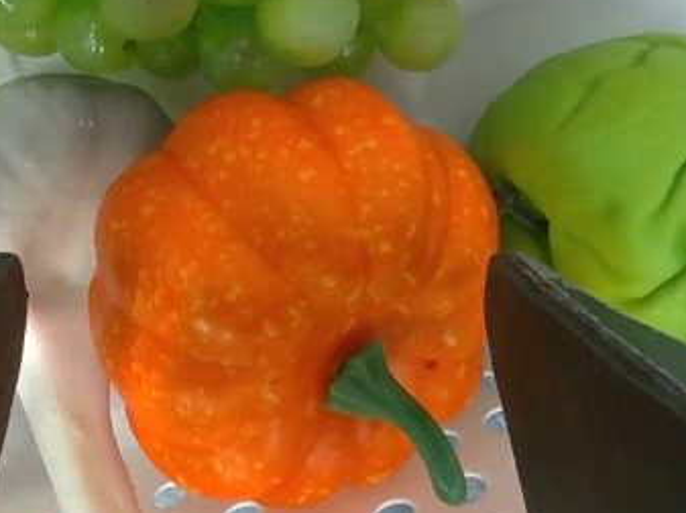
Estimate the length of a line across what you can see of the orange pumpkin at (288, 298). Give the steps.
Real size ≈ 7.6 cm
Edges: (264, 503), (315, 82)
Size in the image = √((315 − 264)² + (503 − 82)²) = 424 px
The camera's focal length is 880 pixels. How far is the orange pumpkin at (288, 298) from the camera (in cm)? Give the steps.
Distance from the camera = focal length × real size / size in the image = 880 × 7.6 / 424 = 15.8 cm
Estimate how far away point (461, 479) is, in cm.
14.7
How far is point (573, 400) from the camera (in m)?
0.11
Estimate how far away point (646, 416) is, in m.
0.09
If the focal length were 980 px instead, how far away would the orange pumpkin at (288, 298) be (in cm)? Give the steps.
Distance from the camera = focal length × real size / size in the image = 980 × 7.6 / 424 = 17.6 cm
